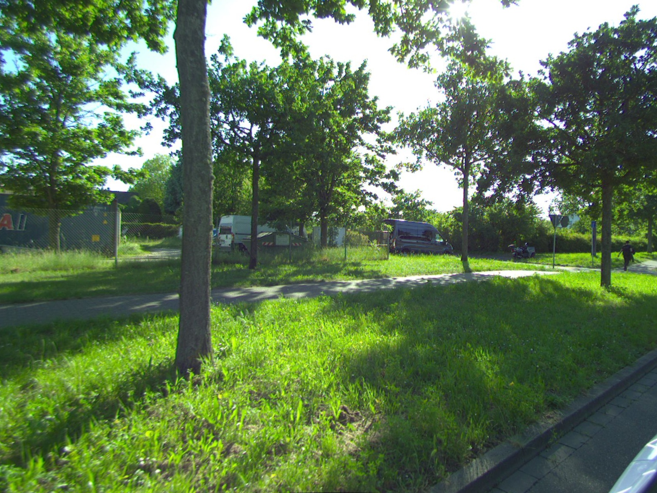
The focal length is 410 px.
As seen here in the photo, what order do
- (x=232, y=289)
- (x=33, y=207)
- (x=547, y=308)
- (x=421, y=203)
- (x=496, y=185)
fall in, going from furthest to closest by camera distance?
(x=421, y=203)
(x=33, y=207)
(x=496, y=185)
(x=232, y=289)
(x=547, y=308)

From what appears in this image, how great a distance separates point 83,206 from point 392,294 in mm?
12093

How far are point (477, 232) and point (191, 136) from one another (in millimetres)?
42555

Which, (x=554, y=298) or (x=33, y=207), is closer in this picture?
(x=554, y=298)

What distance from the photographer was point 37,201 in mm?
13501

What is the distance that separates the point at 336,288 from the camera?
9662 millimetres

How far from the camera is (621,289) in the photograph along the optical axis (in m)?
10.6

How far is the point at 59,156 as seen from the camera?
15.8 m

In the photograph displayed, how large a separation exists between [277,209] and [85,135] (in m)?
9.53

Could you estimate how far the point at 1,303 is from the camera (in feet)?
22.6

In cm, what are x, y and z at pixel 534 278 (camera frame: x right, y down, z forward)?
(610, 90, 1199)

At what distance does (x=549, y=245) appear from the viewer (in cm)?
4410

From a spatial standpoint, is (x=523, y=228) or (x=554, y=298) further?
(x=523, y=228)

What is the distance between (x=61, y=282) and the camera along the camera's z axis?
8.96m

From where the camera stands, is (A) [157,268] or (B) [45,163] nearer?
(A) [157,268]

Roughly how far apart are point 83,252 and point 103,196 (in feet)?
215

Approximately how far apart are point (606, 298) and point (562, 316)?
3.38 m

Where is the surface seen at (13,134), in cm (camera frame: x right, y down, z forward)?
(-1022, -351, 1332)

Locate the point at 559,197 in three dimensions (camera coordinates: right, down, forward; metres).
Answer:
(18.23, -3.70, 31.96)

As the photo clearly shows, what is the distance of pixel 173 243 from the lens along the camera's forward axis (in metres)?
40.2

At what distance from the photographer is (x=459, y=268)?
15.6 m

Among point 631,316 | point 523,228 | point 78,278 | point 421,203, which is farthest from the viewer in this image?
point 421,203

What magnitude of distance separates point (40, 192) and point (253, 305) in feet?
37.6
